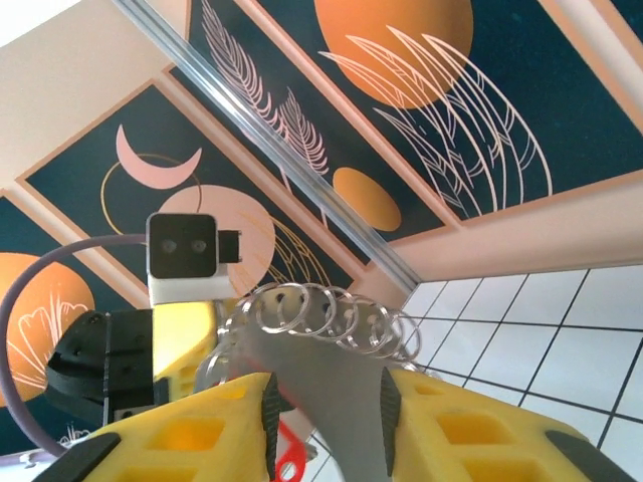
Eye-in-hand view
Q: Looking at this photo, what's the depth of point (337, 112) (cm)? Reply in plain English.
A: The depth of point (337, 112) is 68.5 centimeters.
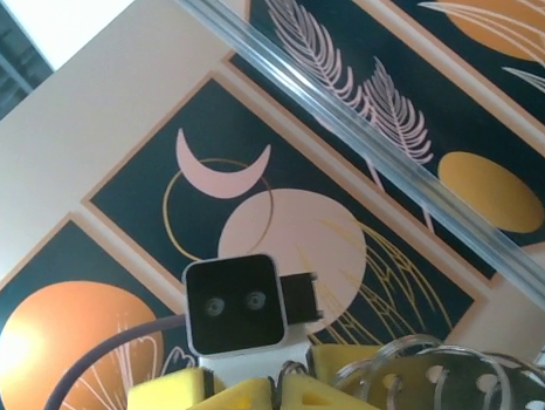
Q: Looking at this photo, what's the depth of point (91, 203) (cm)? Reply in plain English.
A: The depth of point (91, 203) is 77.0 centimeters.
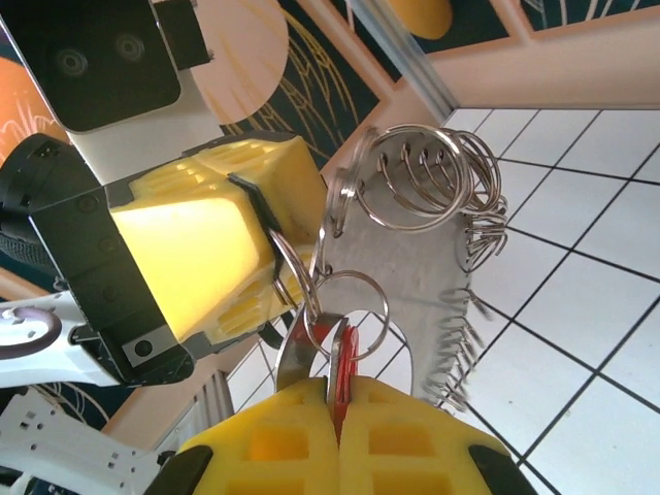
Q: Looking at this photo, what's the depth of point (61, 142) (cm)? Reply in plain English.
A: The depth of point (61, 142) is 20.4 centimeters.
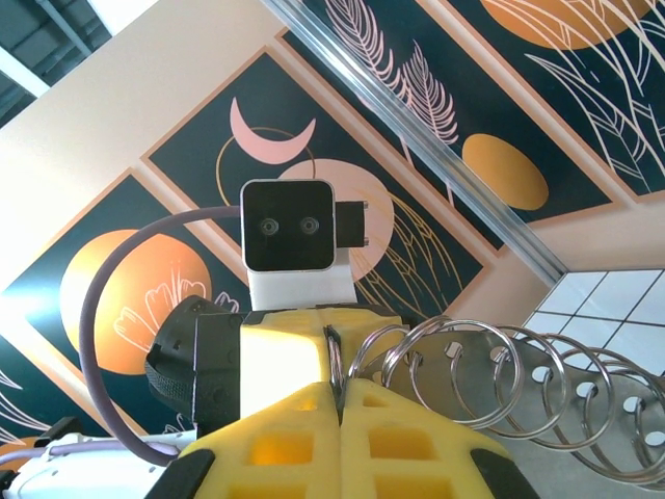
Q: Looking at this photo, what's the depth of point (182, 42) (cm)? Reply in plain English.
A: The depth of point (182, 42) is 76.8 centimeters.
